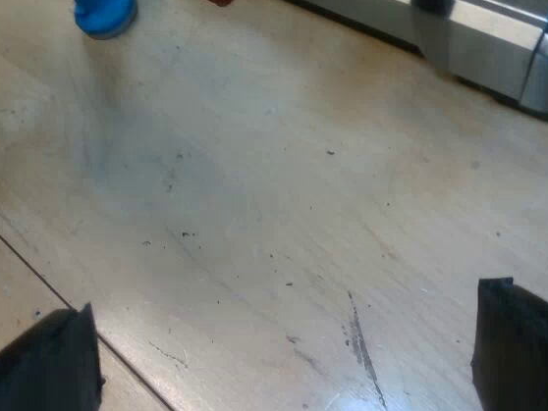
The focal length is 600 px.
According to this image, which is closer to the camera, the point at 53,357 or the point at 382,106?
the point at 53,357

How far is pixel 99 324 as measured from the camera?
378mm

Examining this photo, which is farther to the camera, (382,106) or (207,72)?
(207,72)

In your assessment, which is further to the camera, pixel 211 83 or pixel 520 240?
pixel 211 83

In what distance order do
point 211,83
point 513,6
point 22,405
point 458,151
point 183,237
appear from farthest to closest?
1. point 211,83
2. point 183,237
3. point 458,151
4. point 513,6
5. point 22,405

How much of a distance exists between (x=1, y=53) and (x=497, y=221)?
1.364 ft

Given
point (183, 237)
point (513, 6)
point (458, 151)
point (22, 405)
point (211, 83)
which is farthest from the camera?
point (211, 83)

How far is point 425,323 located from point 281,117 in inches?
6.37

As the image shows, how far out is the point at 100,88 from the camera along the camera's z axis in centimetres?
45.6

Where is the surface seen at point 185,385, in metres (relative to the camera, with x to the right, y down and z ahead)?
(-0.051, 0.104, 0.345)

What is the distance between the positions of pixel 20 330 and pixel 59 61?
21.5cm

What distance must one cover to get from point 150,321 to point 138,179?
0.333 feet

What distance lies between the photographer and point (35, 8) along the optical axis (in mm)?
515

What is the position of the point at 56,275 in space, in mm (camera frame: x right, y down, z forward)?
(-145, 47, 403)

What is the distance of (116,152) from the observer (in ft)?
1.403

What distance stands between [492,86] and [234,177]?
164mm

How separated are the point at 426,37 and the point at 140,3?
24.2cm

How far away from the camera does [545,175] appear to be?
32.7cm

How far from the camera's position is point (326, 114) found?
15.17 inches

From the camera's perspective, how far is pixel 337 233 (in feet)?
1.154

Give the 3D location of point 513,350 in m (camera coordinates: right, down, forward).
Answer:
(0.037, 0.022, 0.093)

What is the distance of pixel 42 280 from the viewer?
0.407 metres

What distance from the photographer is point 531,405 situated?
0.088 metres
